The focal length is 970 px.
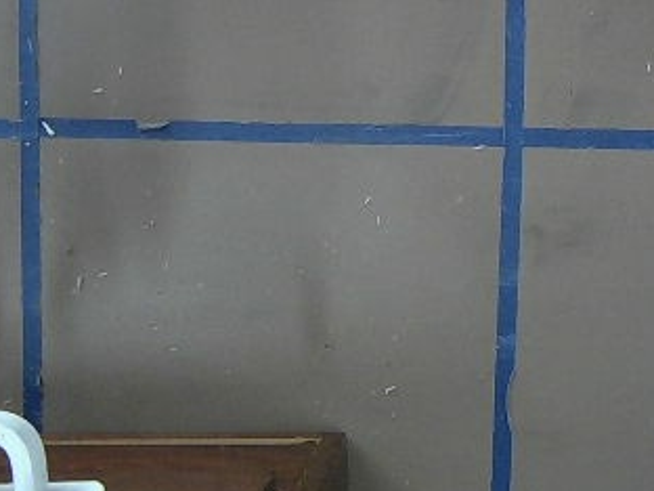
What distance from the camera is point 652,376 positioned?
48.2cm

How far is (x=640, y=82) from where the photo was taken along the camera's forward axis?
0.468m

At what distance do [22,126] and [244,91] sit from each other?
115 mm

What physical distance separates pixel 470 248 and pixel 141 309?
0.172 meters

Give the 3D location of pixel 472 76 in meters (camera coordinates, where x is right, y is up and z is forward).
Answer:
(0.072, 0.084, 0.479)

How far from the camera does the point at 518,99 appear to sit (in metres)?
0.477

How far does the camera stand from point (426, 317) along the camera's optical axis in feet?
1.624

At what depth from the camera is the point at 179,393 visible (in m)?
0.517

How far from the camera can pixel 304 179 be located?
1.628ft

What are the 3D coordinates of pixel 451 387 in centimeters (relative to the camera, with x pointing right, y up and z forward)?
(6.4, -7.3, 49.7)

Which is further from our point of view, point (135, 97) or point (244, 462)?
point (135, 97)

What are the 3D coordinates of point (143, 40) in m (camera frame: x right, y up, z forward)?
(-0.091, 0.102, 0.500)

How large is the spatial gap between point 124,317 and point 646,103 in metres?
0.287

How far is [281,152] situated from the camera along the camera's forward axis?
0.496 m

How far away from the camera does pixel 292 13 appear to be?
488 mm

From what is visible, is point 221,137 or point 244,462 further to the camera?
point 221,137

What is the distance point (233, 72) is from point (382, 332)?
15.1 cm

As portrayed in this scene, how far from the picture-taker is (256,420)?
0.513 metres

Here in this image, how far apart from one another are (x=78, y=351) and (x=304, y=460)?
0.137 metres

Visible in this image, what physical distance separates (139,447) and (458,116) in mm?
231
